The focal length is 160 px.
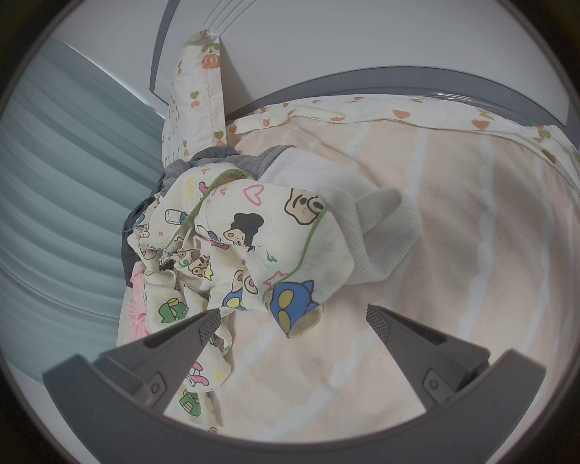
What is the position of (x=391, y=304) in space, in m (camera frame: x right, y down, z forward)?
(0.078, 0.055, 0.099)

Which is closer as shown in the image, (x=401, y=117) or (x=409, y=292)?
(x=409, y=292)

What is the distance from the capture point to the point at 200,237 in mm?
220

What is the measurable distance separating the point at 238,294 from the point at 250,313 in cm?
2.8

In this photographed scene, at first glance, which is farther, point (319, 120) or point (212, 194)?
point (319, 120)

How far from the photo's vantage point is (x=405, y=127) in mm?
144

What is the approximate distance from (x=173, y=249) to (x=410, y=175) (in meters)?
0.32

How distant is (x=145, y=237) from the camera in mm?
177

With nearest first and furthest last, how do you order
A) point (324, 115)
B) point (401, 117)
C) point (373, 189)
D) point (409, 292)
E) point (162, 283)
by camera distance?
1. point (409, 292)
2. point (373, 189)
3. point (401, 117)
4. point (162, 283)
5. point (324, 115)

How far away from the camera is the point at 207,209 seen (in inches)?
6.64

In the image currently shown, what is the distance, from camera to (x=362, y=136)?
0.566 ft

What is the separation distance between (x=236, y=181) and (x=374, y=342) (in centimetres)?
19.8

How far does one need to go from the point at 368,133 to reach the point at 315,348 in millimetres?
249

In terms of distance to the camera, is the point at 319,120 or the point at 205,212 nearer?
the point at 205,212

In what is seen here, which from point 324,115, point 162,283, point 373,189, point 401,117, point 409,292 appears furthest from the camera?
point 324,115

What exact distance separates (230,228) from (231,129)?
13.48 inches

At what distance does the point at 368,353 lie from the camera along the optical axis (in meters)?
0.09

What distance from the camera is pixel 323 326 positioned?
0.12 meters

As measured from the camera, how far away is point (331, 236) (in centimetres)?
10.9

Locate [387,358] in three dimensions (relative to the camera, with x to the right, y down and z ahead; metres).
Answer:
(0.073, 0.093, 0.084)

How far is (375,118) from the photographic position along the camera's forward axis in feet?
0.56

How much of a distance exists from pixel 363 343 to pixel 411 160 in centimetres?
17.8

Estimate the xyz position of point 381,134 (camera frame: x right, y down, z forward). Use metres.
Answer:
(0.115, -0.122, 0.159)
